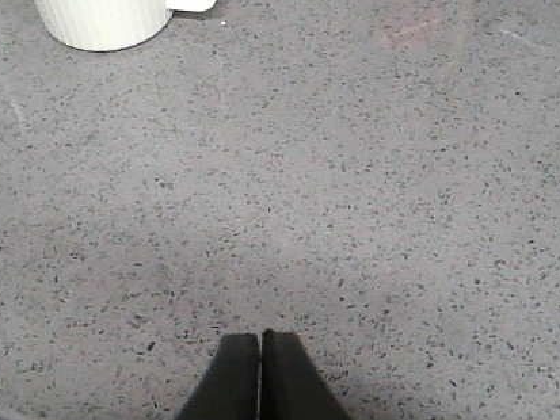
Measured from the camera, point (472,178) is 31.2 centimeters away.
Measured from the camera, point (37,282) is 28.1 centimeters away.
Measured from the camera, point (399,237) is 29.3 centimeters away.
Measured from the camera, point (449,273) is 28.2 centimeters away.
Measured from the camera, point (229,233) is 29.5 centimeters away.
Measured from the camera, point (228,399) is 8.8 centimeters away.
